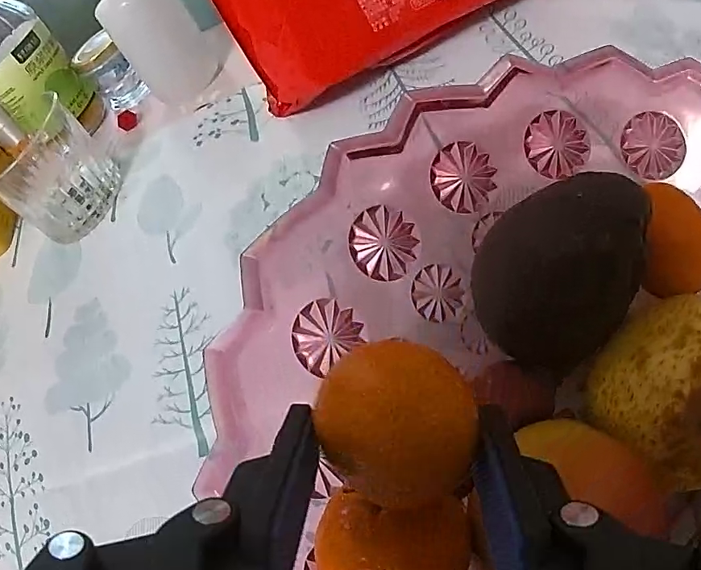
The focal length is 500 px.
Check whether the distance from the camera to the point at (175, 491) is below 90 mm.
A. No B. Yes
A. No
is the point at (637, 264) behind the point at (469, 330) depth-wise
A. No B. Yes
A. No
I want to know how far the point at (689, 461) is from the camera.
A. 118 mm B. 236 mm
A. 118 mm
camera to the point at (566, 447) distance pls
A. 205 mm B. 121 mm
B. 121 mm
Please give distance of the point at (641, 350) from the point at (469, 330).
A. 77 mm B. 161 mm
A. 77 mm
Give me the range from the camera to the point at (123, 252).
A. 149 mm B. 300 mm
B. 300 mm
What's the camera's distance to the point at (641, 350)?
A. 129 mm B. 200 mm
A. 129 mm
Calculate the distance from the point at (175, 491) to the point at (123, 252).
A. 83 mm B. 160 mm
B. 160 mm
